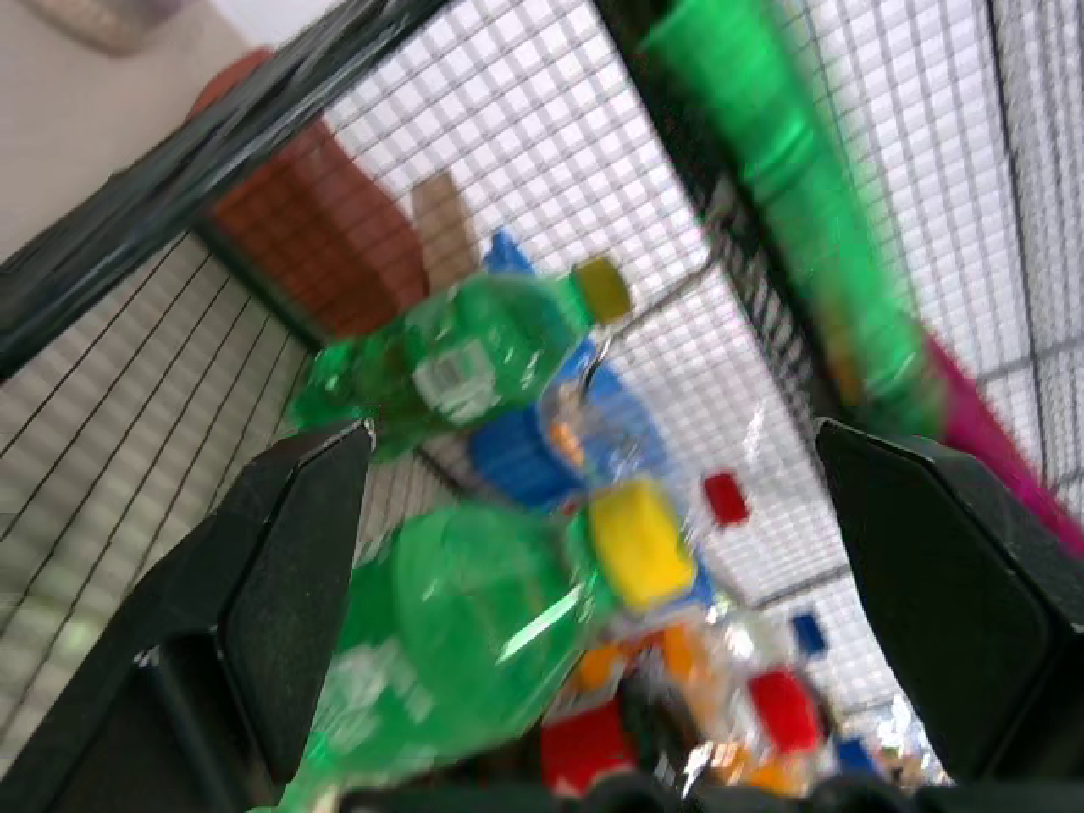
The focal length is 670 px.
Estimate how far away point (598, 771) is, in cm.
23.0
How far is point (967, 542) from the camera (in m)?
0.07
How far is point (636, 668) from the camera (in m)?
0.24
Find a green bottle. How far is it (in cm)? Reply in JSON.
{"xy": [471, 354], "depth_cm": 27.2}
